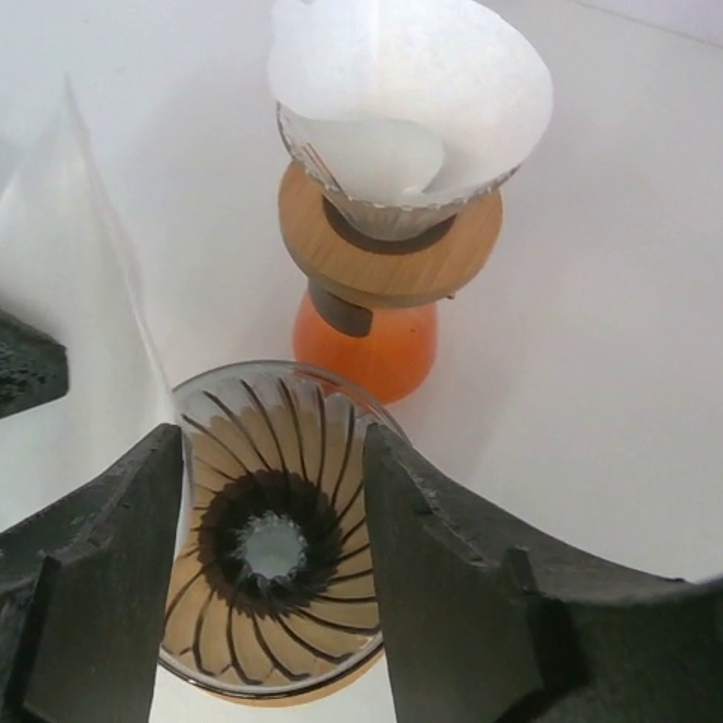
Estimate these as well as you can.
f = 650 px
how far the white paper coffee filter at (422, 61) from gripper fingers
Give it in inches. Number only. 7.2
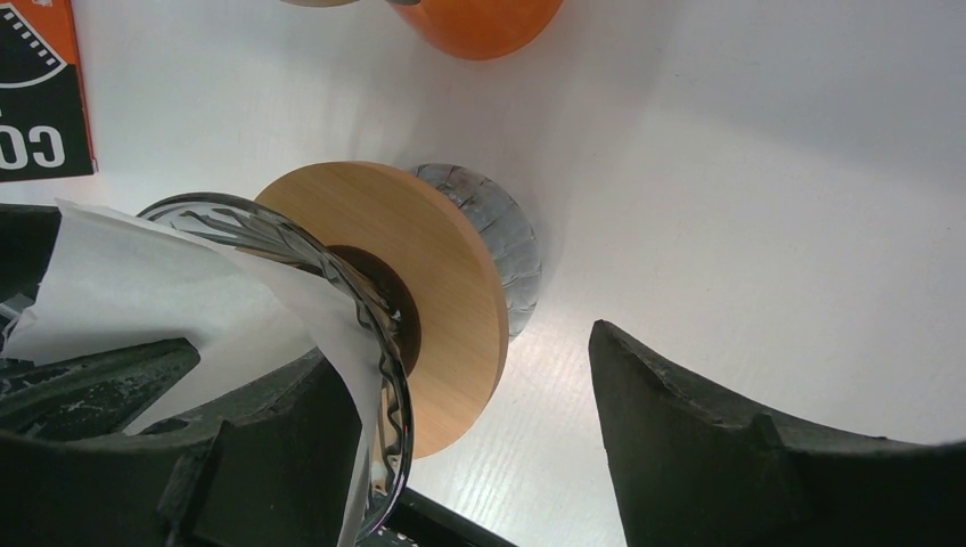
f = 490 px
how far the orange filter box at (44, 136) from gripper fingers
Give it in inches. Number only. 14.6
